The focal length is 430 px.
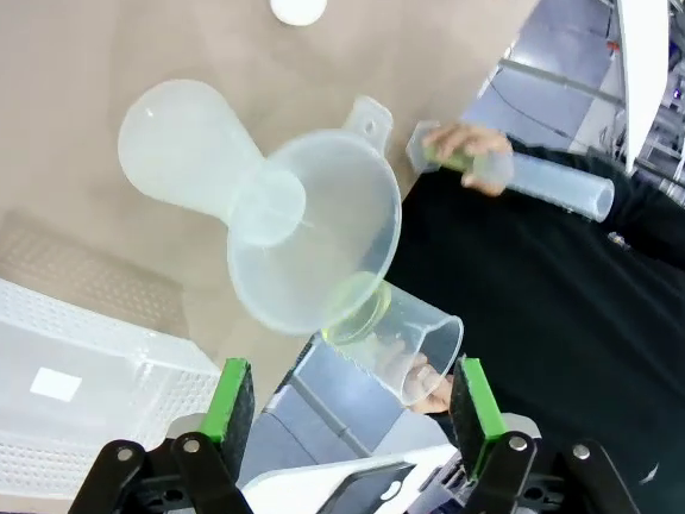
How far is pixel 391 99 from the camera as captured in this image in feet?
1.600

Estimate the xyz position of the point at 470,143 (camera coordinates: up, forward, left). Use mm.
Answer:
(135, 487, -152)

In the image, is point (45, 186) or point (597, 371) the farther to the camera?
point (597, 371)

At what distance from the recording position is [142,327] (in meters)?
0.409

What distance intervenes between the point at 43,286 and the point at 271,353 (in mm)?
315

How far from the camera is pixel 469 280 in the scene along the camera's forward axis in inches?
21.74

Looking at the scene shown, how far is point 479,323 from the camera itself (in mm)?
528

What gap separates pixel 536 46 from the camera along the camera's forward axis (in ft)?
7.222

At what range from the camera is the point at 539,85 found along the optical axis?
2.548 meters

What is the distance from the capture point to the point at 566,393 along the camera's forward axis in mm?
448

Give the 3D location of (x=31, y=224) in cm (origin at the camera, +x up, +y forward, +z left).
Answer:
(2.8, 28.9, 25.4)

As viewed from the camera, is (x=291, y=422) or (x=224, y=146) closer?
(x=224, y=146)

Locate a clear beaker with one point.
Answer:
(397, 334)

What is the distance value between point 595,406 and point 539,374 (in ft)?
0.269

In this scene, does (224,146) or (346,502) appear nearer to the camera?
(224,146)

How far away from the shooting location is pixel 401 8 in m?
0.428

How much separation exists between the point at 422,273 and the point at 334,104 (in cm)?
26.8

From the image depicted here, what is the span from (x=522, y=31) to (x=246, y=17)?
226.3 cm
